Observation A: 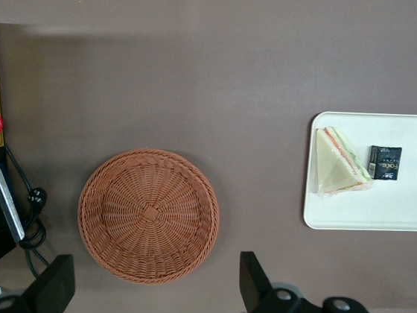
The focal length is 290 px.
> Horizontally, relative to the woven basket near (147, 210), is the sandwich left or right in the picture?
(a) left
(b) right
b
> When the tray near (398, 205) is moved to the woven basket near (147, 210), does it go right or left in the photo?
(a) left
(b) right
a
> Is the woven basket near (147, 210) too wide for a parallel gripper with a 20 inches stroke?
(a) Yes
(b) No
b
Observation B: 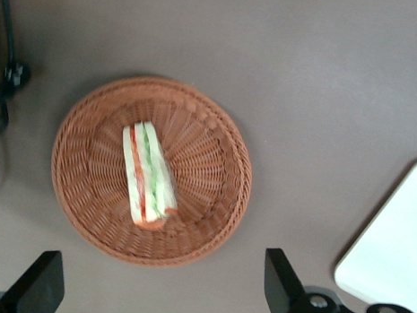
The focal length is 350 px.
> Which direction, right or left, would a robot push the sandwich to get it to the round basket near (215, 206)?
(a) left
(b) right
b
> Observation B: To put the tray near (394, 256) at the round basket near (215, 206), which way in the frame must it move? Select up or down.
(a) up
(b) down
a
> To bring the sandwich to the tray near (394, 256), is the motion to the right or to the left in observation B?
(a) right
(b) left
a
